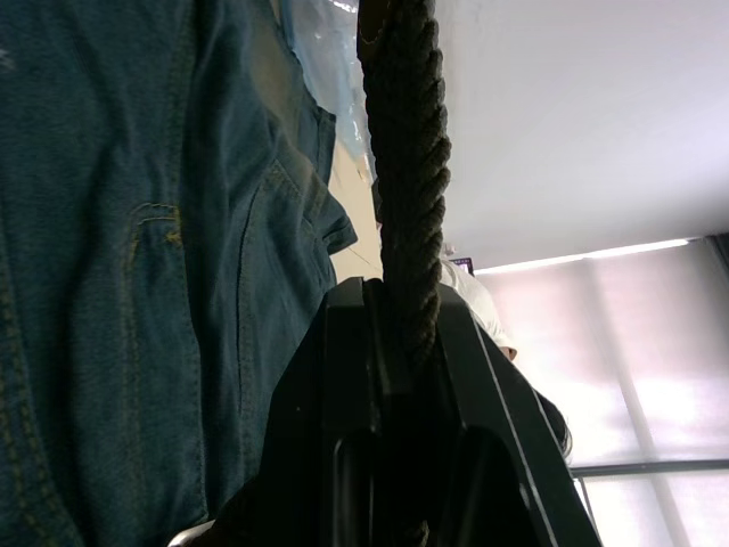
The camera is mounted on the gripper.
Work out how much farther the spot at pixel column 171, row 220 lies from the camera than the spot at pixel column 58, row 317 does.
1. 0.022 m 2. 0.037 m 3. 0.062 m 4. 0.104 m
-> 3
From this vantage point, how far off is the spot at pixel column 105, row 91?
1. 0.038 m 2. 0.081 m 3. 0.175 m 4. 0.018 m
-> 3
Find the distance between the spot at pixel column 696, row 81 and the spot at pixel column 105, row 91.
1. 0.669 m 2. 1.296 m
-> 2
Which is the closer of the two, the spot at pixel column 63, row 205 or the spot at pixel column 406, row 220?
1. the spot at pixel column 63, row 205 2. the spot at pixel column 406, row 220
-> 2
